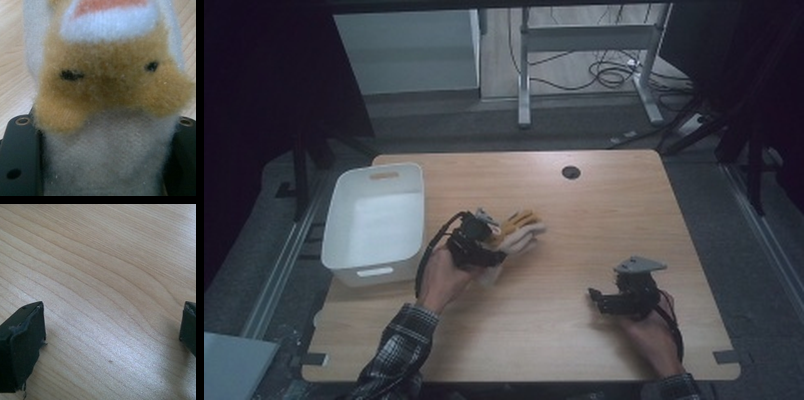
* **pixel (12, 149) range from camera:** 61 mm
* **pixel (128, 149) range from camera:** 65 mm
* **pixel (20, 101) range from camera:** 163 mm
* **pixel (15, 153) range from camera:** 59 mm
* **pixel (189, 58) range from camera:** 202 mm
* **pixel (180, 17) range from camera:** 217 mm
